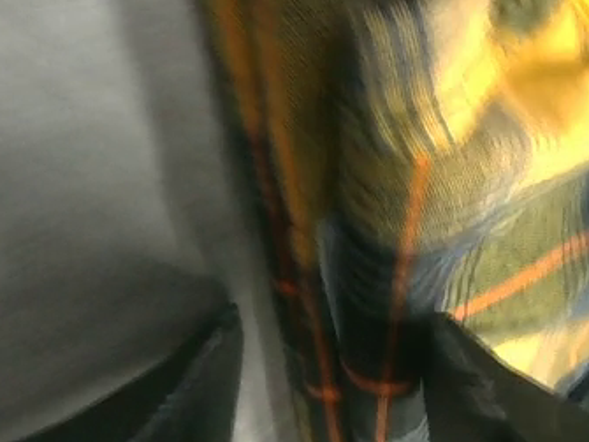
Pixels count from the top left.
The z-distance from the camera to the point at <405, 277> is 4.9 inches.
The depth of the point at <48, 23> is 4.0 inches.
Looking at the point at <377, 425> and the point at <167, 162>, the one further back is the point at <377, 425>.
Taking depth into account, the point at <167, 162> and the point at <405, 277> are 1.9 inches apart.
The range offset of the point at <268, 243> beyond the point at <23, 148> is 1.7 inches.
